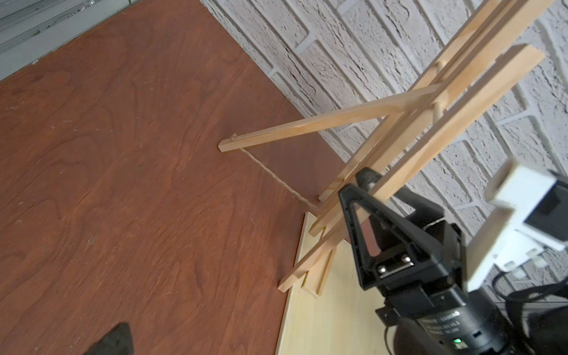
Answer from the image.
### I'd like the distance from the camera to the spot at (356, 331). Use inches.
18.0 inches

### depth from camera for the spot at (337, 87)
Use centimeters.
49.9 centimeters

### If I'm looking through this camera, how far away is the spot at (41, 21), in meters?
0.301 meters

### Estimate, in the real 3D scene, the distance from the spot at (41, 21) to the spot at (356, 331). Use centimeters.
60.9 centimeters

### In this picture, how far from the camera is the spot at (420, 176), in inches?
23.1 inches

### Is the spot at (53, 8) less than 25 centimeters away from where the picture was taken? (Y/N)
N

